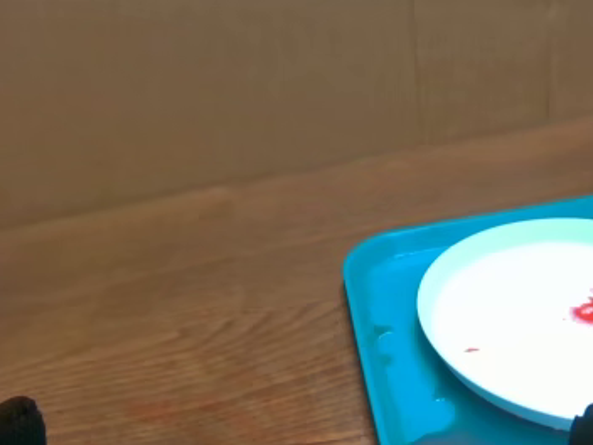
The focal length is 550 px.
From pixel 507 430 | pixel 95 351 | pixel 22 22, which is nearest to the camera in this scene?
pixel 507 430

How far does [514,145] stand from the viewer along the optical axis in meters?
0.576

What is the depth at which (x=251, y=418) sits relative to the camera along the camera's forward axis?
31.7cm

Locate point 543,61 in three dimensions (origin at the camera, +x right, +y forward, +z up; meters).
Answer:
(0.271, 0.595, 0.177)

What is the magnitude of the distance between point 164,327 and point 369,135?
1.082ft

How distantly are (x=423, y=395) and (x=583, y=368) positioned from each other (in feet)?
0.295

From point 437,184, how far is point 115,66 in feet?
1.151

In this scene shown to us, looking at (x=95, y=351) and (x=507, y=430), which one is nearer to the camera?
(x=507, y=430)

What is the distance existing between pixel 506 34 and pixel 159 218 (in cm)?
41.8

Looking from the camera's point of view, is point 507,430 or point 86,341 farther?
point 86,341

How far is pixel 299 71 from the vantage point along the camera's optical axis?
1.925ft

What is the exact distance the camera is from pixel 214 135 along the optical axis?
2.010 ft

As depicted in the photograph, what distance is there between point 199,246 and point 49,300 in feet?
0.446

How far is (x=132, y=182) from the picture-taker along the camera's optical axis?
632 millimetres

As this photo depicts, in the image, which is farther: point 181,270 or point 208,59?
point 208,59

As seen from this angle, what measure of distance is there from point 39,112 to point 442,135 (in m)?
0.444

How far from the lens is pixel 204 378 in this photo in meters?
0.355

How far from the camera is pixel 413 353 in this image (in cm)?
33.5

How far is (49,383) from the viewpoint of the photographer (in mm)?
380

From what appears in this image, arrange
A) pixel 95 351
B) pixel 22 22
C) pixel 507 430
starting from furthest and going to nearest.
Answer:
pixel 22 22 → pixel 95 351 → pixel 507 430

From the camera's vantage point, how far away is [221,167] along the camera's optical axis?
0.629m

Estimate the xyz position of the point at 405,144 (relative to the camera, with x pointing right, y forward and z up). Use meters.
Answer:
(0.125, 0.628, 0.090)

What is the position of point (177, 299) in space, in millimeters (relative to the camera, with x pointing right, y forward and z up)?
(-95, 440, -62)
